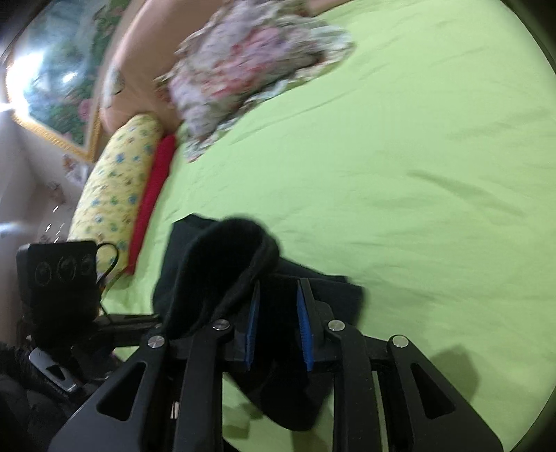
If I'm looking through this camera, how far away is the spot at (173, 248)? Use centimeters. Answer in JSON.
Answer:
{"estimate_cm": 25.0}
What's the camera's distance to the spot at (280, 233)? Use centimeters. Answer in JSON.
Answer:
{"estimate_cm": 22.0}
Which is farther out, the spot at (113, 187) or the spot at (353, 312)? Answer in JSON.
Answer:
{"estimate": "spot at (113, 187)"}
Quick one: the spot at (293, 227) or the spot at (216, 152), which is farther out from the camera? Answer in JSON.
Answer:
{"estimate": "spot at (216, 152)"}
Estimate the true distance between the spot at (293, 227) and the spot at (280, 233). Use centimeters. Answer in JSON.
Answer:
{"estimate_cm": 1.7}
